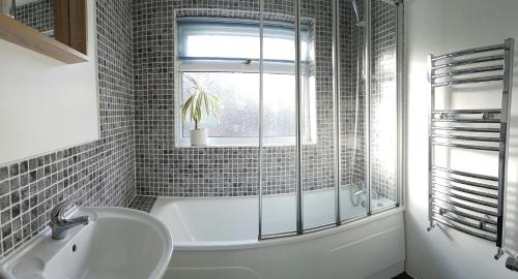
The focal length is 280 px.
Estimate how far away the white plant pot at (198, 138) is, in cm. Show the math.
Opposite edges: (198, 128), (198, 146)
Real span ≈ 15.0 cm
Span in the image = 146 − 128 = 18 px
Depth = focal length × real span ÷ span in the image = 280 × 15.0 ÷ 18 = 233.3 cm
